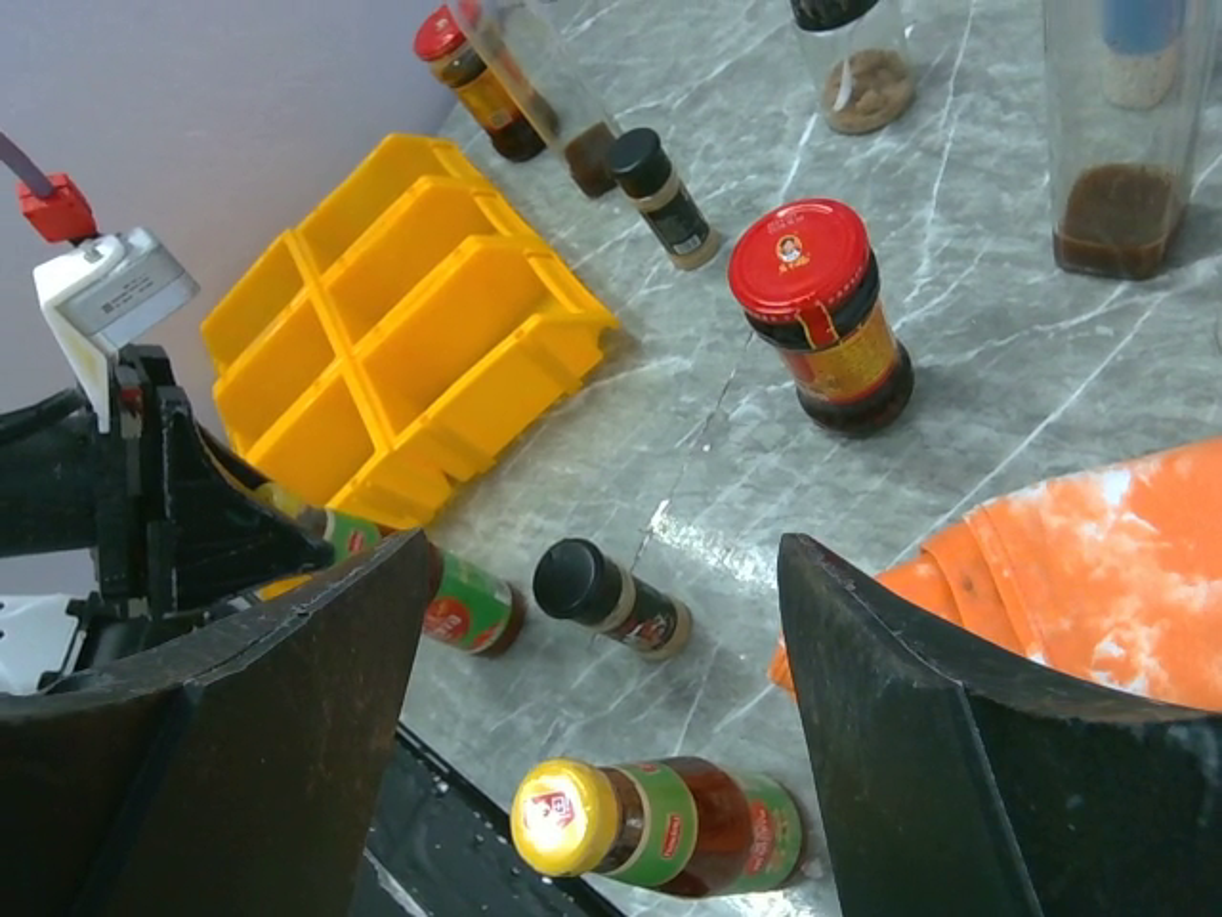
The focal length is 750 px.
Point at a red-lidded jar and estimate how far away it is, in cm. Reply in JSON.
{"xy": [804, 268], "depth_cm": 33.9}
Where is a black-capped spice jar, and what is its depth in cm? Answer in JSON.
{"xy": [583, 587], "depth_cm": 35.9}
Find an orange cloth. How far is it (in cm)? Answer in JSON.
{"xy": [1089, 572], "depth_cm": 32.1}
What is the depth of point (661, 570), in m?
0.466
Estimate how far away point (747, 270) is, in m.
0.354
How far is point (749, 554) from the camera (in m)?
0.442
